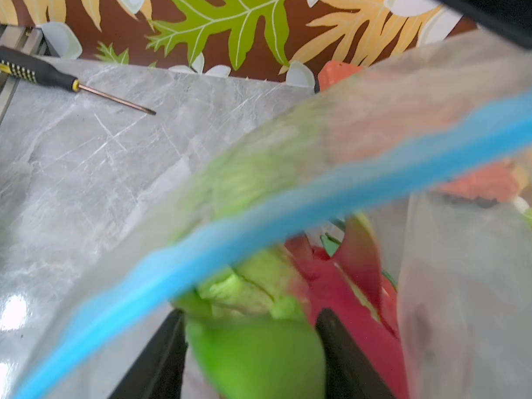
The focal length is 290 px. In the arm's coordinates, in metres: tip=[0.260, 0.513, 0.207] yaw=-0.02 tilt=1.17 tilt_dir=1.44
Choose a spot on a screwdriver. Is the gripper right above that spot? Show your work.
Screwdriver: at (11, 61)
Spot straight below the gripper: (189, 381)
Gap right in the picture ~ -0.252 m
Gap up in the picture ~ 0.277 m
Picture right, in the arm's axes = (cos(yaw), sin(yaw)) = (cos(-0.02), sin(-0.02)) = (1.000, -0.020)
Picture up, in the arm's axes = (-sin(yaw), cos(yaw)) = (0.020, 1.000)
Move = gap right * picture right + gap up * picture up = -0.252 * (1.000, -0.020) + 0.277 * (0.020, 1.000) = (-0.246, 0.282) m
Target = tip + move = (0.260, 0.513) + (-0.246, 0.282) = (0.014, 0.795) m
Distance to move = sqrt((-0.246)**2 + 0.282**2) = 0.374 m
Lined up (within 0.02 m)? 0.374 >= 0.02, so no
